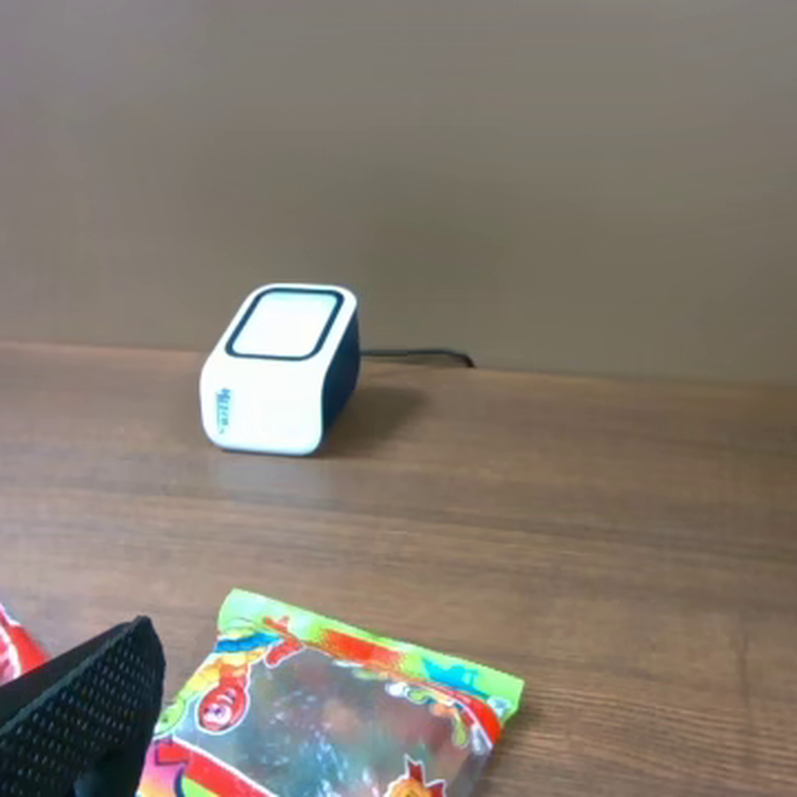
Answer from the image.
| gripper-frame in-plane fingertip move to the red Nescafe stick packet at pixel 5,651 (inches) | 8.6 to the left and 6.2 down |
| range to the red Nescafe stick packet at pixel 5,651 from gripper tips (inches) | 12.3 |
